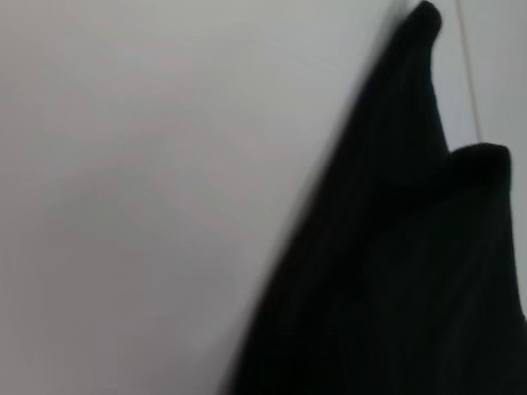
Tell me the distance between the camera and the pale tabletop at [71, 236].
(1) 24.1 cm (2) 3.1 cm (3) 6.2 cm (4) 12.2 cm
(4)

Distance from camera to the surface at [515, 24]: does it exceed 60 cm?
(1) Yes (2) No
(2)

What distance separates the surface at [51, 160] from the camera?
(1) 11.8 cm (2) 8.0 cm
(1)

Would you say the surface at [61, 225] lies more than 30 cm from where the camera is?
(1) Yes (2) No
(2)

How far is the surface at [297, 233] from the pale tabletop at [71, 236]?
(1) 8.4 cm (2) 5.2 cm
(1)

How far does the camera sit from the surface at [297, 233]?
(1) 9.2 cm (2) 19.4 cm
(2)

